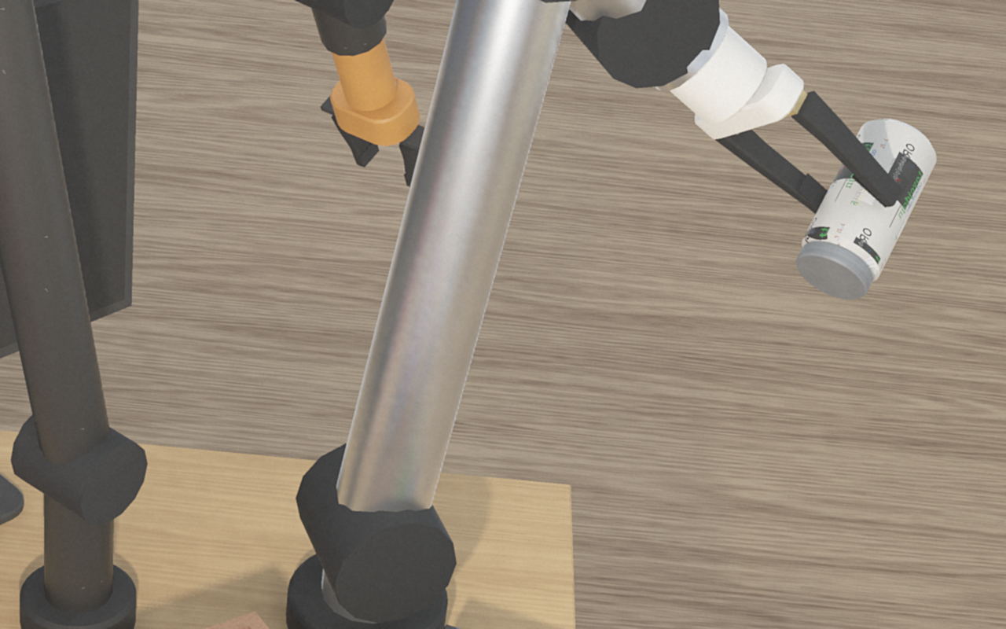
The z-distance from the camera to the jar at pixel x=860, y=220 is 1.71 meters.
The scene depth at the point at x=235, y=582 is 1.84 meters.
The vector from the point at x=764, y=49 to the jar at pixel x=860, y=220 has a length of 2.93 meters.
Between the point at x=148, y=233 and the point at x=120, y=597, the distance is 1.98 meters.
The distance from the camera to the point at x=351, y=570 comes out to 1.69 meters.
